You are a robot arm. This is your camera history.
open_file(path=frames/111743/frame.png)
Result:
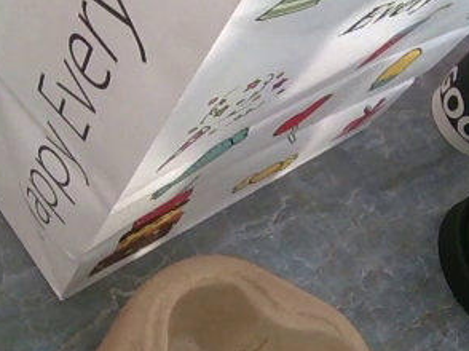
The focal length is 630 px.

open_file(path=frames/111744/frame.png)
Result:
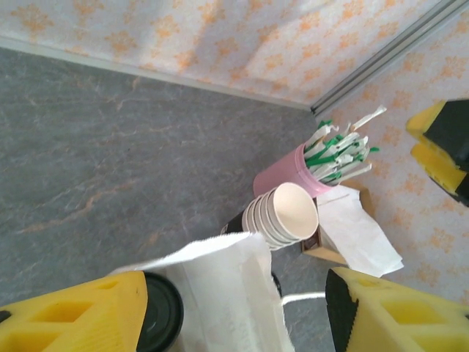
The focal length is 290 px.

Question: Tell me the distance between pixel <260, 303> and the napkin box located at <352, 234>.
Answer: approximately 50.0 centimetres

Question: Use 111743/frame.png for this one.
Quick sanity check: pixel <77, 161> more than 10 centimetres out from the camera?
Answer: yes

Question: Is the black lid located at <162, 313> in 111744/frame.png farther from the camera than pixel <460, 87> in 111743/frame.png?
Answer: no

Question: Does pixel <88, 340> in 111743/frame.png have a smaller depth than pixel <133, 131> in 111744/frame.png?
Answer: yes

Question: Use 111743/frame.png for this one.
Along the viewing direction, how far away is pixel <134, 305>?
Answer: approximately 22.2 centimetres

